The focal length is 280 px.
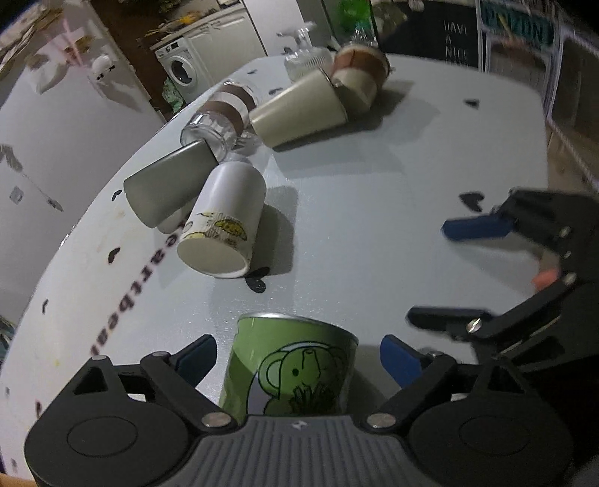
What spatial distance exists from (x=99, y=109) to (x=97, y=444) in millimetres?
1204

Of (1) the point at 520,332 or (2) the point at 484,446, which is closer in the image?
(2) the point at 484,446

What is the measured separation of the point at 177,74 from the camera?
2115mm

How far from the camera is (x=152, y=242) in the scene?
305mm

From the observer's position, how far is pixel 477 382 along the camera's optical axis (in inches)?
2.78

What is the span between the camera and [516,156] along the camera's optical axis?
21.6cm

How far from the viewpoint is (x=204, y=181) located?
295 mm

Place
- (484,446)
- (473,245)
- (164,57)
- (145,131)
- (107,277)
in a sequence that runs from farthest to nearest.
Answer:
(164,57) > (145,131) > (107,277) > (473,245) > (484,446)

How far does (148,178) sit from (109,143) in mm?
923

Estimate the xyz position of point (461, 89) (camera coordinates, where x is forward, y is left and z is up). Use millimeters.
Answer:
(294, -240, 271)

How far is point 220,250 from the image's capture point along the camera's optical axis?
203mm

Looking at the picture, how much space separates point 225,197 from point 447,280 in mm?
180

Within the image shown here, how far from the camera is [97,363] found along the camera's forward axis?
76 mm

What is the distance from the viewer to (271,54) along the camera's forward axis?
4.982 ft

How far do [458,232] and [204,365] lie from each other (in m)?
0.191

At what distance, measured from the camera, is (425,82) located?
1.052 ft

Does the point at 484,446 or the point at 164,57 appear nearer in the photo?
the point at 484,446

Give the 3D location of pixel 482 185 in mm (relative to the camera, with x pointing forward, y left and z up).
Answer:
(212, -172, 82)

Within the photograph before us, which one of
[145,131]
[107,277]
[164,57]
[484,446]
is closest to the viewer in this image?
[484,446]

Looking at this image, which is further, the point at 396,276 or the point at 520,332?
the point at 396,276

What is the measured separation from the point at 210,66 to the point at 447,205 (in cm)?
258.0

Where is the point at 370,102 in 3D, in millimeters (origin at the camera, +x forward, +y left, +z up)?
(285, -86, 207)

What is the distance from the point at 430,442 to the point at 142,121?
4.226ft
